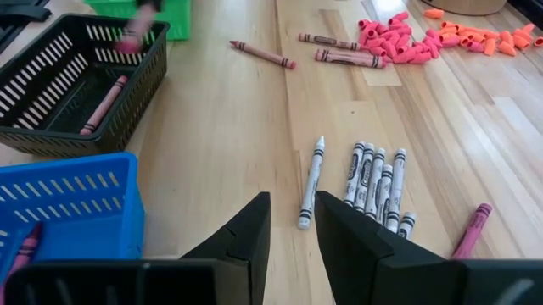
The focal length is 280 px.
Prompt: How far must the end effector move forward until its tips are level with the black basket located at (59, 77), in centimetres? Format: JSON
Response: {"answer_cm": 18.3}

Prompt: Need the left-right offset of the black basket wrt the fingertips. [centimetres] Format: JSON Positive means right.
Response: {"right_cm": -21.8}

Prompt: What is the remaining forward travel for the fingers to reach the crayon located at (317, 158), in centimetres? Format: JSON
Response: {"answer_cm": 13.0}

Prompt: Sideways move to line up with the crayon located at (317, 158), please. [centimetres] Format: JSON Count right as positive.
Response: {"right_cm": 3.1}

Prompt: In the wrist-mounted camera's picture, how far above or below the tool's aim does the black basket appear, in centimetres? Format: JSON Positive means up.
Response: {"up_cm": 3.2}

